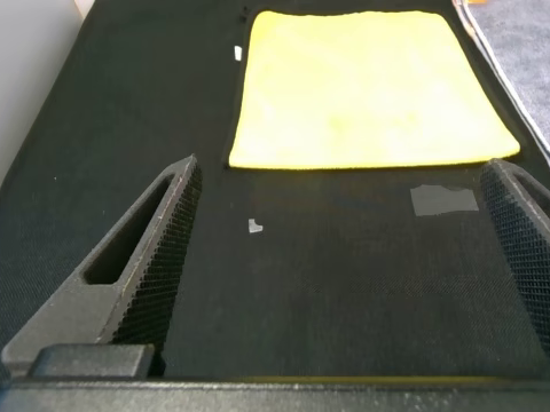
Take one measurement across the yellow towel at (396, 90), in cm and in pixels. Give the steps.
Real size ~ 28.1 cm
Edge pixels: (243, 90), (481, 90)
Apparent size = 481 - 243 = 238 px
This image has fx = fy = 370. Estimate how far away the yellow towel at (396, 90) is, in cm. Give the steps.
Depth = focal length * real size / apparent size = 370 * 28.1 / 238 = 43.7 cm
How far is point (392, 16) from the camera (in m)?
0.517
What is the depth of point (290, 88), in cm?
43.8
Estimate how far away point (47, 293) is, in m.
0.295
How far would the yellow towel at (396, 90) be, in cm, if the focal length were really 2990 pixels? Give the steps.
Depth = focal length * real size / apparent size = 2990 * 28.1 / 238 = 353.0 cm
